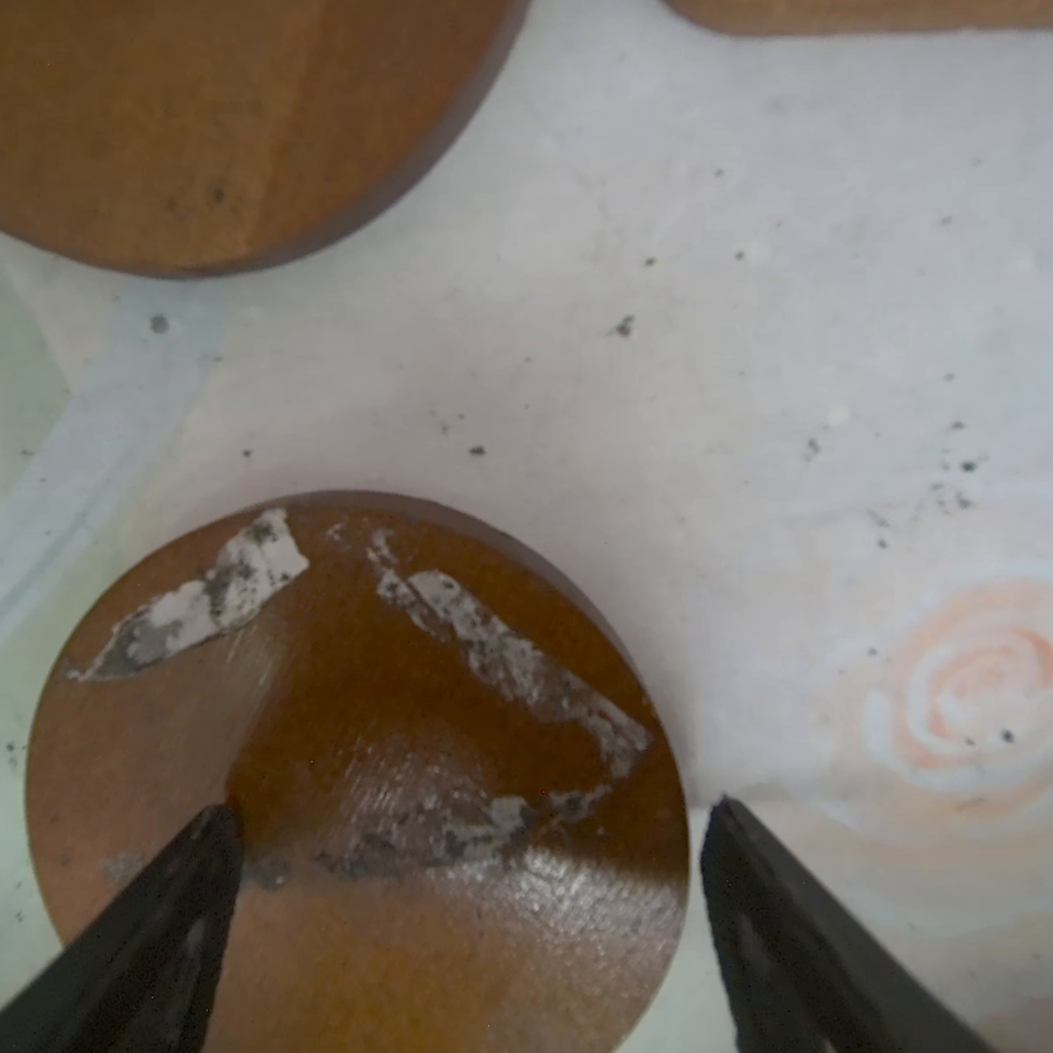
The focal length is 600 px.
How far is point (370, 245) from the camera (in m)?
0.09
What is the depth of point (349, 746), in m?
0.09
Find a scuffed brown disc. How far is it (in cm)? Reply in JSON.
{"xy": [452, 776], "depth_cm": 9.0}
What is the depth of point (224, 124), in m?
0.08
